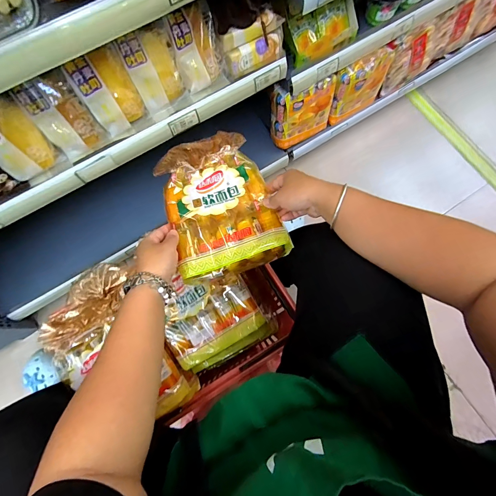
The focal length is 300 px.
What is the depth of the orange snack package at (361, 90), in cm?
83.6
